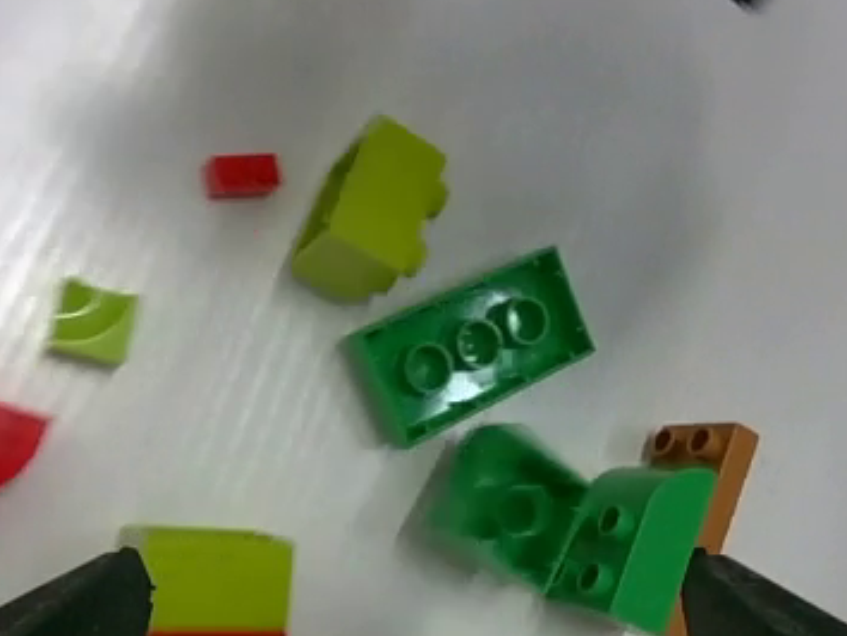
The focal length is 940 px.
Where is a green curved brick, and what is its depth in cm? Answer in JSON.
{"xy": [92, 326], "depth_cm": 20.3}
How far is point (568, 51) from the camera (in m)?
0.268
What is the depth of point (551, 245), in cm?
25.2
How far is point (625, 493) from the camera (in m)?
0.251
